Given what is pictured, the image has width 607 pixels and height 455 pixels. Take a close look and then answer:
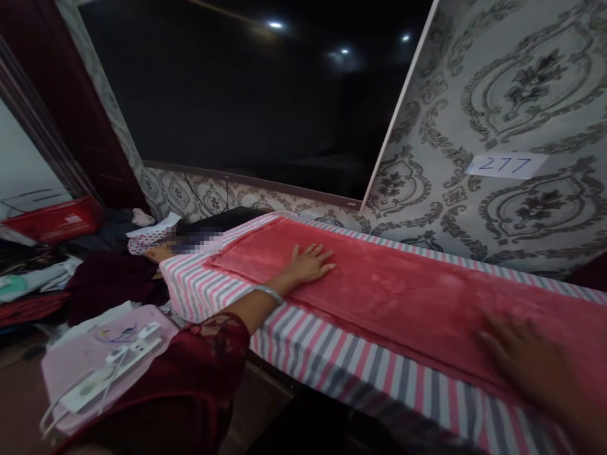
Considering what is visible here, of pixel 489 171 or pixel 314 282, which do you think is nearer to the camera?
pixel 314 282

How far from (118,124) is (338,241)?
1545 mm

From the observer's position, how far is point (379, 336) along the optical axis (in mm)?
384

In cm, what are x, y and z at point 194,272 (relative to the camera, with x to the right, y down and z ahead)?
(-28.4, 15.3, 50.9)

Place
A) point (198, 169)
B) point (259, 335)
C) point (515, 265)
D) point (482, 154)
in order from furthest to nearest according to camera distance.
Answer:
point (198, 169) > point (515, 265) > point (482, 154) > point (259, 335)

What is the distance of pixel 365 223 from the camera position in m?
0.797

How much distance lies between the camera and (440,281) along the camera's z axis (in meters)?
0.522

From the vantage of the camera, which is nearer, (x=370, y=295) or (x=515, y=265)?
(x=370, y=295)

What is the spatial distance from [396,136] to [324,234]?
426mm

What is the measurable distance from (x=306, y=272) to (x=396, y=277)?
0.781 ft

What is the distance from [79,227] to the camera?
115.8 cm

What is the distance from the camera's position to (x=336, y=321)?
0.405 meters

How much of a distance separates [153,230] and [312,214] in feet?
3.478

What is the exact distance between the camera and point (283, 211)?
3.043 ft

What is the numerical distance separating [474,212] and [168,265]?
35.12 inches

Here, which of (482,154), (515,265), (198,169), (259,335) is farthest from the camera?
(198,169)

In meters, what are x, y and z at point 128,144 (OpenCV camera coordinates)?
(-1.071, -0.666, 1.189)

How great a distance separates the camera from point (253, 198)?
3.245 feet

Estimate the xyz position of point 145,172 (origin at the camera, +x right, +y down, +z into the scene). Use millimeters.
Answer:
(-1097, -494, 1349)

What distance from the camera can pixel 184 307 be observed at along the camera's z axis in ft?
2.079

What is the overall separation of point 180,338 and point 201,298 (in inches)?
10.16

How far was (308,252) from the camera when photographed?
1.761 feet

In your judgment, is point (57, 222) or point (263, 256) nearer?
point (263, 256)
